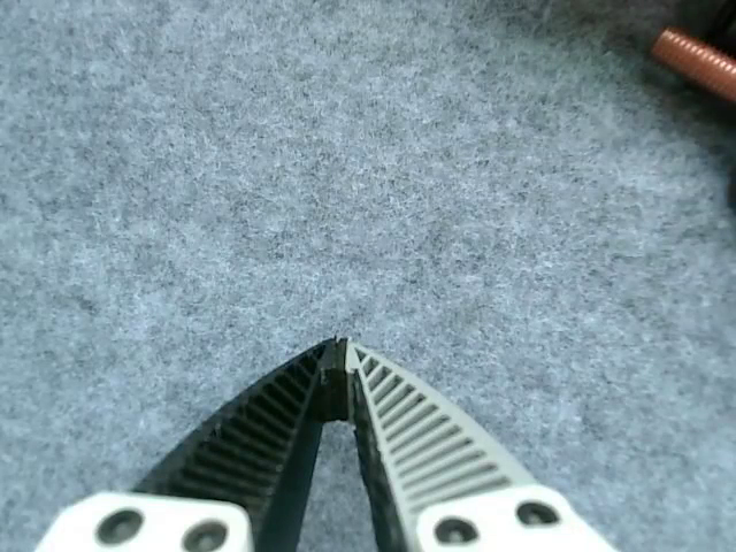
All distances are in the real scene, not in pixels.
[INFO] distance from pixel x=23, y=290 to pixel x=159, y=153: 5 centimeters.
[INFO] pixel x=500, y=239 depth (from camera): 13 centimeters.
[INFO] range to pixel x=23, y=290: 13 centimeters.
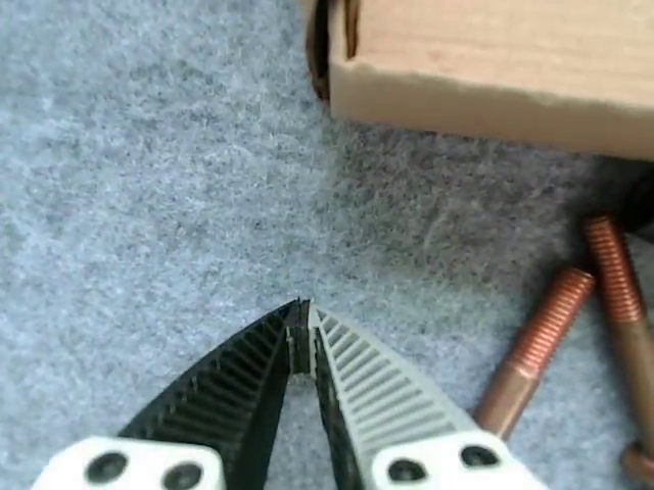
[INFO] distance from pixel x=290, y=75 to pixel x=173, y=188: 4 centimeters.
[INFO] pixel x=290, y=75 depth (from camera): 11 centimeters.
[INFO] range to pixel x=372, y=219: 11 centimeters.
